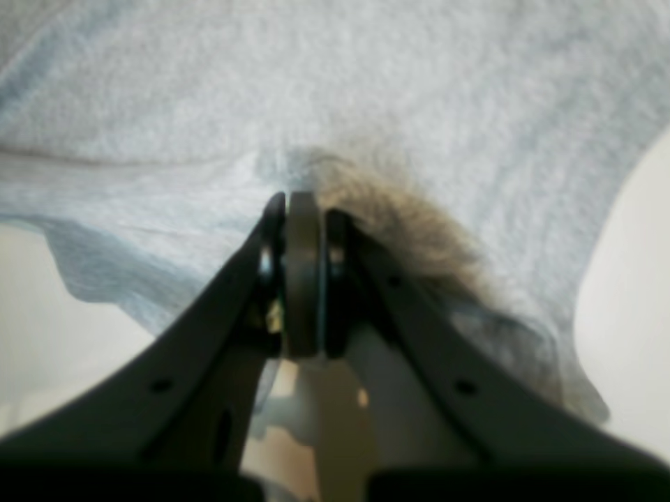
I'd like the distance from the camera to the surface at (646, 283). Relative to the camera, the surface at (646, 283) sits at a depth of 17.3 cm.
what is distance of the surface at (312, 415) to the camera The surface at (312, 415) is at a depth of 20.2 cm.
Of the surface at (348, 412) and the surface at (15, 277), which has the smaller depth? Checking the surface at (348, 412) against the surface at (15, 277), the one with less depth is the surface at (348, 412).
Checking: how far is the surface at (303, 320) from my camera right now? In this image, the depth of the surface at (303, 320) is roughly 9.1 cm.
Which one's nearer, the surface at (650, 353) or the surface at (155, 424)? Of the surface at (650, 353) and the surface at (155, 424), nearest the camera position is the surface at (155, 424).
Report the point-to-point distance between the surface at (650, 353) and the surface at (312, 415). Taking depth into account, the surface at (650, 353) and the surface at (312, 415) are 15.8 cm apart.
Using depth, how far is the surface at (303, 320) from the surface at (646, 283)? The distance of the surface at (303, 320) from the surface at (646, 283) is about 16.4 cm.
